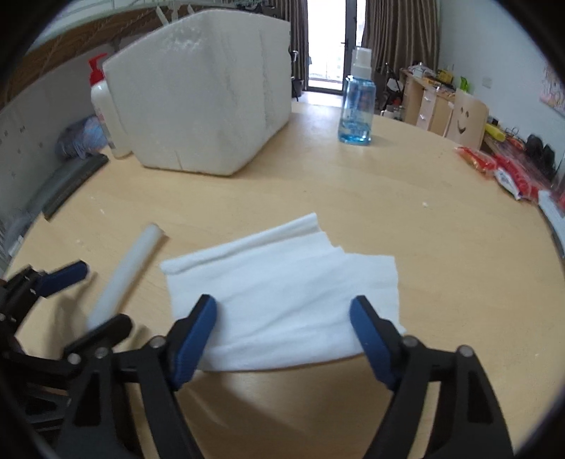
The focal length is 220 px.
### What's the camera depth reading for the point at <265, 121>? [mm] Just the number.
215

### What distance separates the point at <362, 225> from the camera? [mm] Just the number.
162

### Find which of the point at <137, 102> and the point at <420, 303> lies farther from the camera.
point at <137, 102>

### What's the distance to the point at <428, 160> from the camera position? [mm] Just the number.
232

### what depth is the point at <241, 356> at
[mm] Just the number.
102

